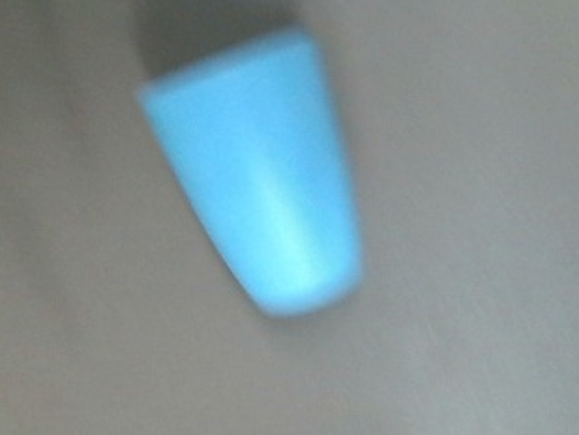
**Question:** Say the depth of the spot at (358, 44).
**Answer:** about 13.4 inches

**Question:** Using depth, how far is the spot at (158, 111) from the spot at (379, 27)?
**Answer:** about 4.5 inches

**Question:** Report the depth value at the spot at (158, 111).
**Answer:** about 11.5 inches

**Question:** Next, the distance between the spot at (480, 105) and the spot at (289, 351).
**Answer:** about 6.0 inches

